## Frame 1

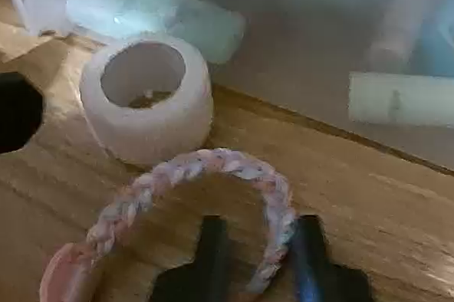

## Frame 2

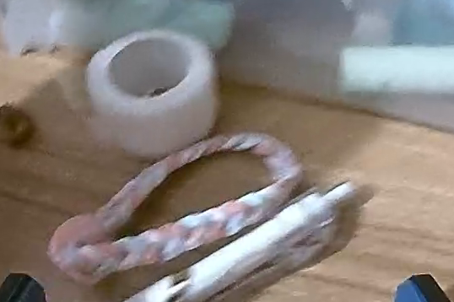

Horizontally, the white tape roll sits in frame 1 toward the left.
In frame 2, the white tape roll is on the left.
